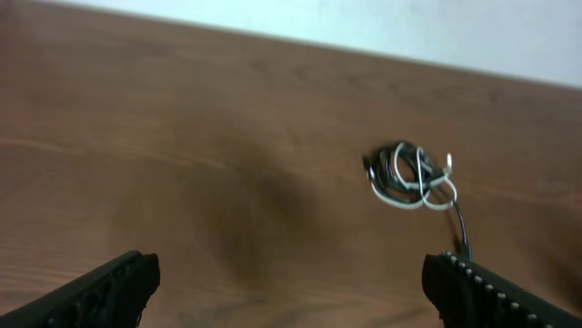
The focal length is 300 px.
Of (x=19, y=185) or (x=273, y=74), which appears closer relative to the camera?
(x=19, y=185)

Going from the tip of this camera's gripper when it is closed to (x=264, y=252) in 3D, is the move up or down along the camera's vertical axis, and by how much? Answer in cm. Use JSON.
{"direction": "down", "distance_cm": 8.5}

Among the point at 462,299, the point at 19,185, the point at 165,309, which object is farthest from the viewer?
the point at 19,185

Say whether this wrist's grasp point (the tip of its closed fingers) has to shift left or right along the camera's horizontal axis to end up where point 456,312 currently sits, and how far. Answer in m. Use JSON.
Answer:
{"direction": "right", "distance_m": 0.046}

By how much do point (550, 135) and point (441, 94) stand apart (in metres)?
0.243

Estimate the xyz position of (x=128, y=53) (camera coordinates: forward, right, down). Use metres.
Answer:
(0.552, -0.311, -0.209)

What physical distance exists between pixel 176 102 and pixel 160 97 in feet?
0.100

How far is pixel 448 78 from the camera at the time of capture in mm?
667

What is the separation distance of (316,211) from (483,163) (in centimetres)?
34.4

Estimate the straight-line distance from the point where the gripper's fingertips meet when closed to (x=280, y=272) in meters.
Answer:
0.312

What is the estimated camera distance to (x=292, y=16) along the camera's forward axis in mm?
609

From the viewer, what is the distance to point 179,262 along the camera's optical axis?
0.374m

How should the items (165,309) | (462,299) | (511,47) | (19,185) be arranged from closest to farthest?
(462,299)
(165,309)
(19,185)
(511,47)

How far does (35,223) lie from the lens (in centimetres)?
37.1

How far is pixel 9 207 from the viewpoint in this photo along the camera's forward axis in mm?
376

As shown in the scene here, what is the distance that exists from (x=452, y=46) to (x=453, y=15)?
7.6 centimetres

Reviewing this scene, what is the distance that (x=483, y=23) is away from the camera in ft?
2.002

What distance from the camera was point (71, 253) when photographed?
360 millimetres

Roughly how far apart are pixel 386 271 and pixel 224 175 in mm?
272

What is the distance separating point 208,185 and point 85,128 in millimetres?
216

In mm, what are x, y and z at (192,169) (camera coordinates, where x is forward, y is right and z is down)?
(446, -153, 7)

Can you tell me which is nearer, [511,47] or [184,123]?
[184,123]

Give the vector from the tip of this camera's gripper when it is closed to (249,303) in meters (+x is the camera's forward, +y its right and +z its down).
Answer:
(0.267, -0.053, 0.138)

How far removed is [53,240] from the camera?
1.195 ft

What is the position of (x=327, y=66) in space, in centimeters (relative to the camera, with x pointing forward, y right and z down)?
(62.2, 7.2, -20.4)

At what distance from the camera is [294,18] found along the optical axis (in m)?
0.613
